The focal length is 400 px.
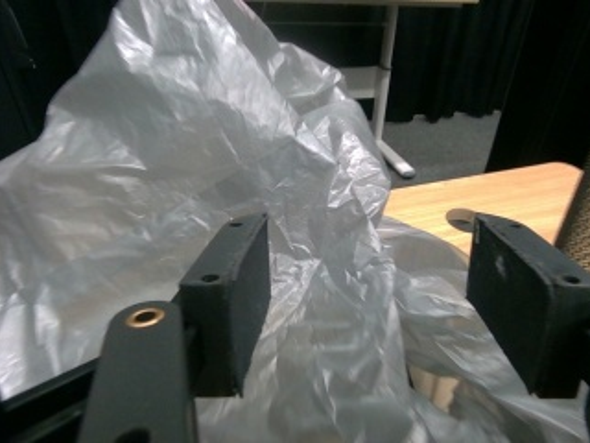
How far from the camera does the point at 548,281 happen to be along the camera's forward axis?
0.067 metres

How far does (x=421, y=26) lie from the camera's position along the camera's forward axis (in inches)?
77.20

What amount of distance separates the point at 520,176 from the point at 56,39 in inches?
70.24

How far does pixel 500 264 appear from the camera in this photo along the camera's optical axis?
8.5 centimetres

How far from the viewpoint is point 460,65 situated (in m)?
2.168

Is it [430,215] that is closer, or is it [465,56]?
[430,215]

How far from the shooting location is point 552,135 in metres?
1.280

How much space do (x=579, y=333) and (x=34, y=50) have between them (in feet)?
5.251

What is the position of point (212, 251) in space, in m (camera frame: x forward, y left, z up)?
(0.085, 0.017, -0.006)

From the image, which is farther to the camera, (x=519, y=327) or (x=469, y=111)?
(x=469, y=111)

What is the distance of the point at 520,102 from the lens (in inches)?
50.47

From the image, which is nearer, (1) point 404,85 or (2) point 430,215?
(2) point 430,215

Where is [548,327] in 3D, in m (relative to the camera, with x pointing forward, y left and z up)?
(0.068, -0.045, -0.019)

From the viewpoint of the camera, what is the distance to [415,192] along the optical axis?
499 mm

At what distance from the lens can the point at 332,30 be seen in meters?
1.777

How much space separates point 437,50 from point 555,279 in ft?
7.632

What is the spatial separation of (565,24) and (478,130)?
1104mm
